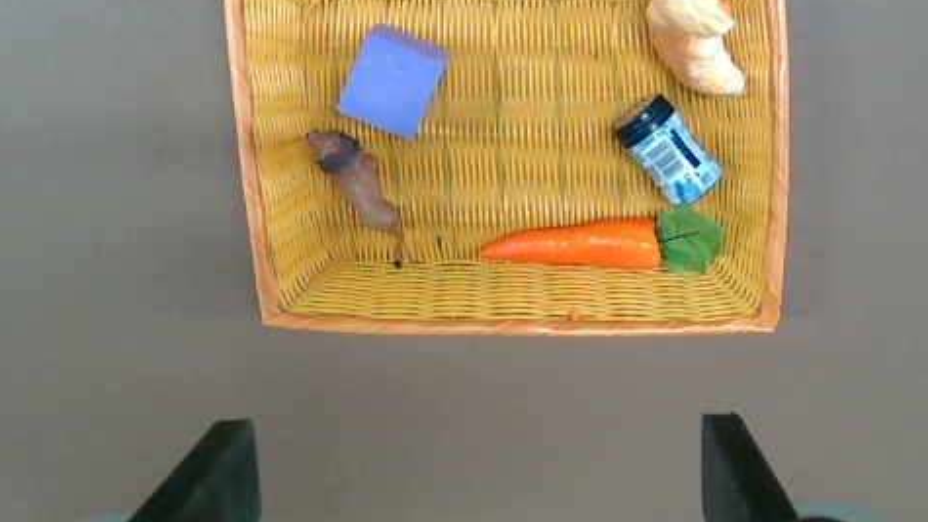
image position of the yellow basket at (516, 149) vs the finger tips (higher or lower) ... higher
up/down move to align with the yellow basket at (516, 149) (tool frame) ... up 1.0 cm
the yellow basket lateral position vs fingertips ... right 0.3 cm
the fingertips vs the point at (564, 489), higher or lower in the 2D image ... higher
